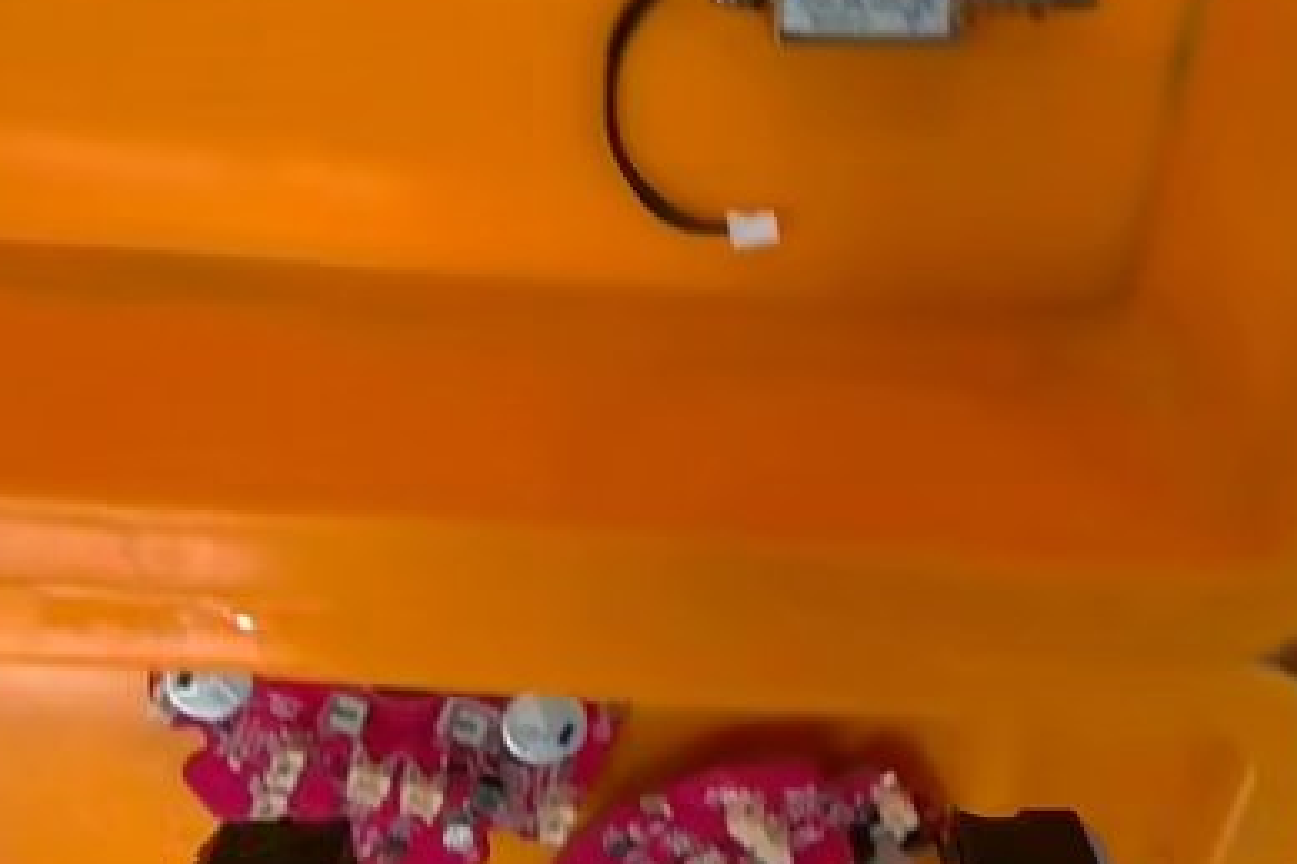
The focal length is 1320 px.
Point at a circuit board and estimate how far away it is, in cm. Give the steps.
Location: (408, 785)
Opposite edges: (185, 769), (581, 798)
Size in pixels = √((581 − 185)² + (798 − 769)²) = 397 px
Real size ≈ 8.1 cm
Depth = focal length × real size / size in pixels = 1320 × 8.1 / 397 = 26.9 cm
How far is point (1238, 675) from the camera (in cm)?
19.4
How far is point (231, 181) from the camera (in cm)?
22.5
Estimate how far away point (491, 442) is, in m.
0.206
